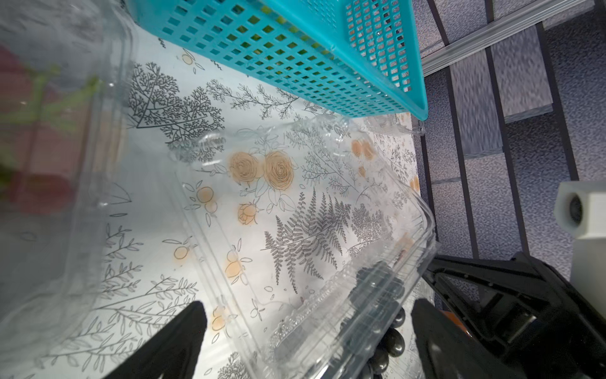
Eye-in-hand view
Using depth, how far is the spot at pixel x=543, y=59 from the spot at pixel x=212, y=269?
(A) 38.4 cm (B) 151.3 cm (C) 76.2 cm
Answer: (C)
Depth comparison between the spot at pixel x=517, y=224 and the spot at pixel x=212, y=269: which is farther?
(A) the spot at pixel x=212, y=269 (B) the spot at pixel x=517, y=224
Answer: (B)
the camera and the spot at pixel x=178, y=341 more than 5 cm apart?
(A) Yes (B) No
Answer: (A)
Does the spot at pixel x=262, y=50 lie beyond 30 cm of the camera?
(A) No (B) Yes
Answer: (A)
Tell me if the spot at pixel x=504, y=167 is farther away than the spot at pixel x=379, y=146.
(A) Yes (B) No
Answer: (A)
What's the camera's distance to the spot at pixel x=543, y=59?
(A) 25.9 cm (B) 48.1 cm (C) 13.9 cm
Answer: (B)
